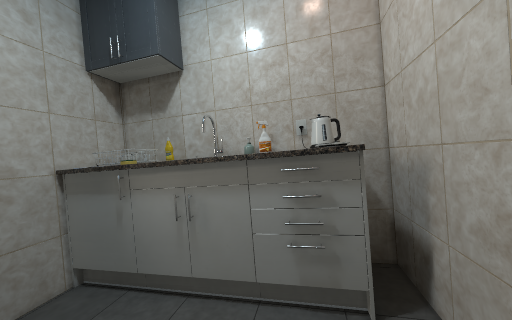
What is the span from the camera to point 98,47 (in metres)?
1.76

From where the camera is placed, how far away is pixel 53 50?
5.191 ft

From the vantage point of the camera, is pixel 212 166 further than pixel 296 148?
No

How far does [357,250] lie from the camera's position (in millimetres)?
1065

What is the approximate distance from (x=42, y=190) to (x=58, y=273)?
24.55 inches

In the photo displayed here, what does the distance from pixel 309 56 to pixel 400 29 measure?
608mm

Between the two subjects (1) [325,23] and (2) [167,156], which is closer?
(1) [325,23]

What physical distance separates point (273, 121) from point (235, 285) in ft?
4.06

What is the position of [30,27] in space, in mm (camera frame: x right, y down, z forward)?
(-1603, -942, 1457)

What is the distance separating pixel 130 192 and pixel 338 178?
1.35 meters

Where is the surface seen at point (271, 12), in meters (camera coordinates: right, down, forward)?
(0.129, -1.229, 1.709)

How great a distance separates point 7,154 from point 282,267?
184.6cm

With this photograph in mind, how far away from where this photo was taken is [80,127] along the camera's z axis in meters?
1.73

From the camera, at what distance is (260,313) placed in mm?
1165

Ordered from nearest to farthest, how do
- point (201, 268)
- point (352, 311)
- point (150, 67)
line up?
point (352, 311) < point (201, 268) < point (150, 67)

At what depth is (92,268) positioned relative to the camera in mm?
1525

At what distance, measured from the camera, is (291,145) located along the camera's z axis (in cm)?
170.5

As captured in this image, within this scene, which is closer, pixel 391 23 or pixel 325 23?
pixel 391 23

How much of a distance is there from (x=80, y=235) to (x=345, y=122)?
2.19m

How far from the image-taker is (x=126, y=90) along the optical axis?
210.1cm

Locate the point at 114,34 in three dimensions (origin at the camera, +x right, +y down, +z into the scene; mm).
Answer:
(-1179, -1045, 1708)

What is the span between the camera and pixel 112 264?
4.842ft

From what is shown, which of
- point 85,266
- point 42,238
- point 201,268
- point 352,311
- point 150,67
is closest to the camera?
point 352,311
